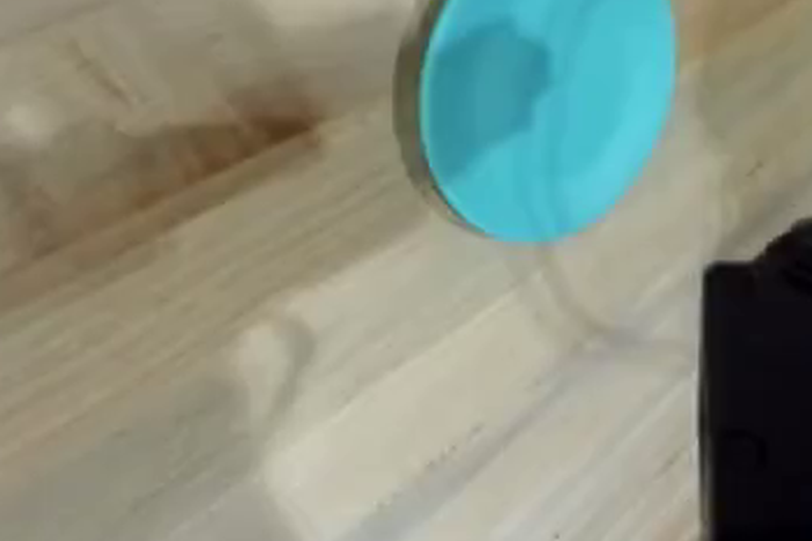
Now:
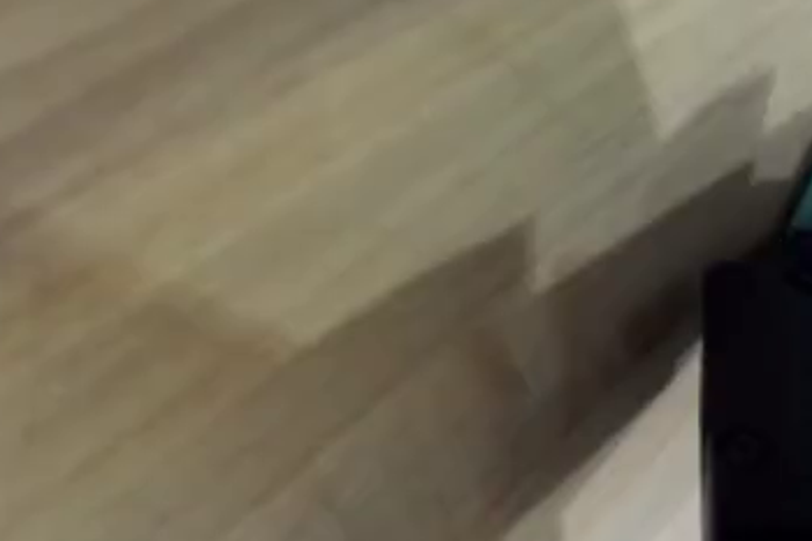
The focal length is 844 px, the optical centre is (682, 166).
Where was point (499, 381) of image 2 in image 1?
[104, 90]
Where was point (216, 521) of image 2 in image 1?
out of view
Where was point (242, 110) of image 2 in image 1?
out of view
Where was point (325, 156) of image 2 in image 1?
out of view
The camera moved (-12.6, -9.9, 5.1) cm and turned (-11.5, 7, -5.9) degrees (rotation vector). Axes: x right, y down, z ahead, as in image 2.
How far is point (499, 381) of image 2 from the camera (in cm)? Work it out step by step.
Match in image 1: (104, 90)
Lens distortion: small
With the camera's turn undone = (104, 90) rotated by (11.5, -7, 5.9) degrees = (-75, -179)
Disparity in x = -75 − 499 = -574 px
Pixels from centre = -75 − 682 = -757 px
Depth = (focal length × move right − pixels from centre × move ahead) ÷ disparity = (844 × (-12.6) − (-757) × 5.1) ÷ (-574) = (-10634.4 − (-3860.7)) ÷ (-574) = -6773.7 ÷ (-574) = 11.8 cm
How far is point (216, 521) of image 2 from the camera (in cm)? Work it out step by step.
Match in image 1: out of view, so can't triangulate
Estimated depth ≈ 8.4 cm
